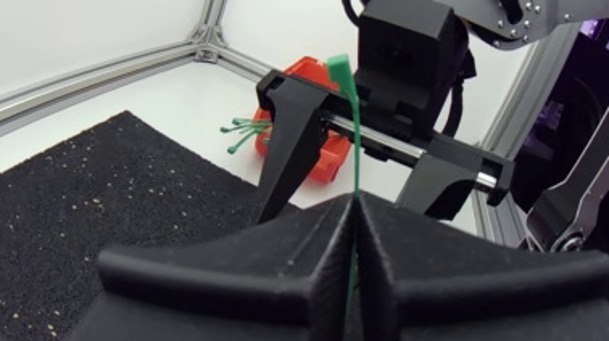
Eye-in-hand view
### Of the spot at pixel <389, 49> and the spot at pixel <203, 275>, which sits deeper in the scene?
the spot at pixel <389, 49>

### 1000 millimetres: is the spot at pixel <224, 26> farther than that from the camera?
no

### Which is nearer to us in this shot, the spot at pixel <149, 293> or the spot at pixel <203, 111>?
the spot at pixel <149, 293>

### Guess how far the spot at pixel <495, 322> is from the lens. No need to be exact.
38 millimetres

